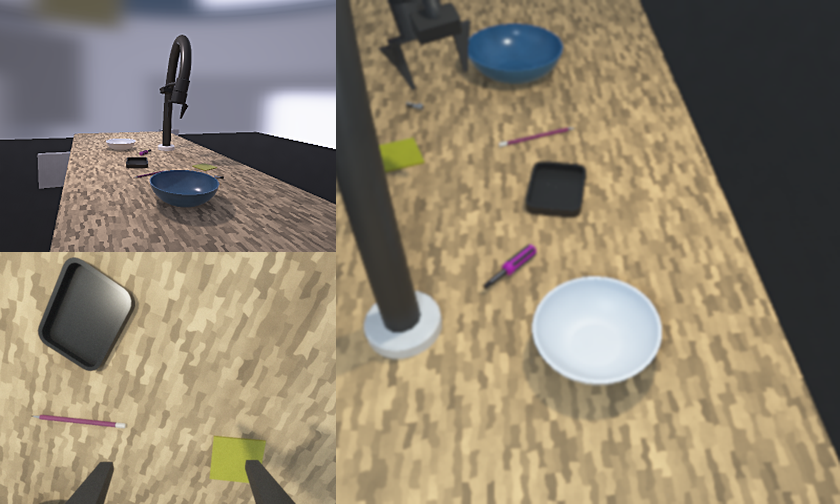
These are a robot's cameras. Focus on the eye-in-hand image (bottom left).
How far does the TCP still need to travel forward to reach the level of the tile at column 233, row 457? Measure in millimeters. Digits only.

158

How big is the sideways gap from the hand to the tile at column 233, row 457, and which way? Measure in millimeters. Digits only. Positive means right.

75

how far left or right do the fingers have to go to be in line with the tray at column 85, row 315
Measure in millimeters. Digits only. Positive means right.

-115

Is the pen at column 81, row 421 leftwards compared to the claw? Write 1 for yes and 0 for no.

1

